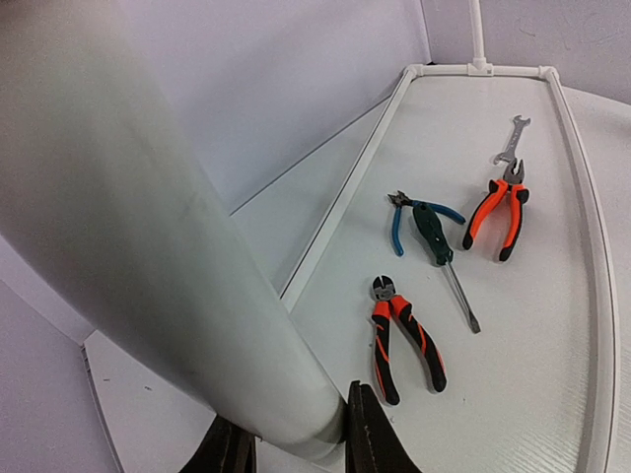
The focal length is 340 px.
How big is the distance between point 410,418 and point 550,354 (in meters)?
0.16

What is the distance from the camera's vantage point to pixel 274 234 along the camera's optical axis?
53.6 centimetres

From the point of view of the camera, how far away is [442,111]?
648 millimetres

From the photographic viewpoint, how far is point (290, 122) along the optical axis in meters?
0.66

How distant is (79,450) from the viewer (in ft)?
0.95

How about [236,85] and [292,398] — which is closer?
[292,398]

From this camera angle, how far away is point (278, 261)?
1.610 ft

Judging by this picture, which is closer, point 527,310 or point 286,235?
point 527,310

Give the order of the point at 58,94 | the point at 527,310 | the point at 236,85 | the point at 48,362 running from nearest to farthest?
the point at 58,94 → the point at 527,310 → the point at 48,362 → the point at 236,85

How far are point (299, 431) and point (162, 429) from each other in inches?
14.86

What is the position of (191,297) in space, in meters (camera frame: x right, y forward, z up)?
(-0.016, 0.046, -0.009)

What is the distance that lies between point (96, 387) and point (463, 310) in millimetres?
530

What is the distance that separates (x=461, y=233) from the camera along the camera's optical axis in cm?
41.7

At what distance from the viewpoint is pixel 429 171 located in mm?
524

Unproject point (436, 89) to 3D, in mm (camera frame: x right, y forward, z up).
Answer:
(316, 730, 346)

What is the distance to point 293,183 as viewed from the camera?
619mm

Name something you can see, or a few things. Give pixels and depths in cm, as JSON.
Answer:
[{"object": "frame post", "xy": [148, 246], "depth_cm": 4.0}]

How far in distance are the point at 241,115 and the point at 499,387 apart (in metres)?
0.57
